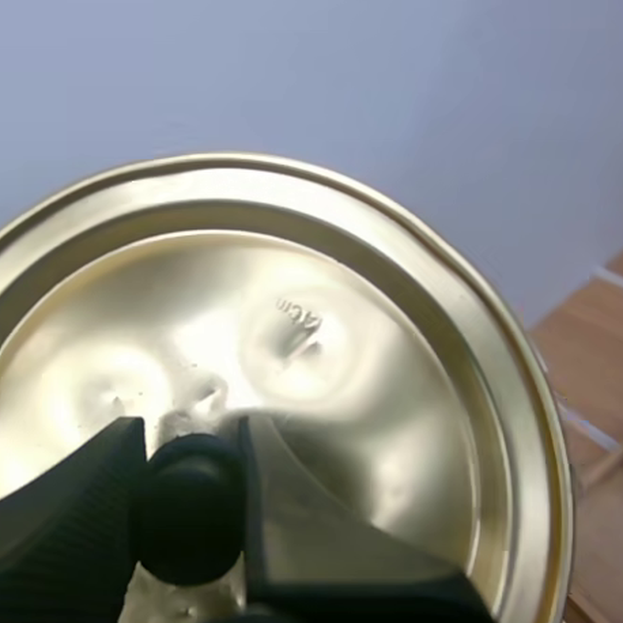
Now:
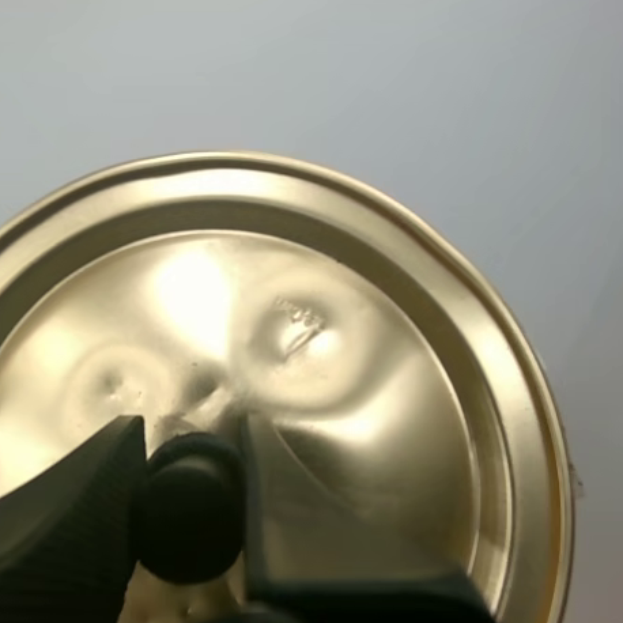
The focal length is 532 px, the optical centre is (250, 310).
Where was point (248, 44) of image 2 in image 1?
out of view
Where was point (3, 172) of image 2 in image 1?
out of view
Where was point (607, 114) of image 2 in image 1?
out of view
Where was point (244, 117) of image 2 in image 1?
out of view
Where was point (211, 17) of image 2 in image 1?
out of view
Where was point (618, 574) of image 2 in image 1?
hidden
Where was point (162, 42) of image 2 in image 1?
out of view
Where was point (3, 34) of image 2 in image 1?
out of view
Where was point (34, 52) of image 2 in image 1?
out of view
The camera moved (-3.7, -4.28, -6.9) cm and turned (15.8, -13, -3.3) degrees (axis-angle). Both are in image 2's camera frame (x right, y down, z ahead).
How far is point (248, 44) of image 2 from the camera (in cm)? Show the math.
In image 1: out of view, so can't triangulate
Depth ≈ 36.4 cm
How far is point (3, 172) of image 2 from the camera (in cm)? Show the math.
In image 1: out of view, so can't triangulate
Depth ≈ 37.1 cm
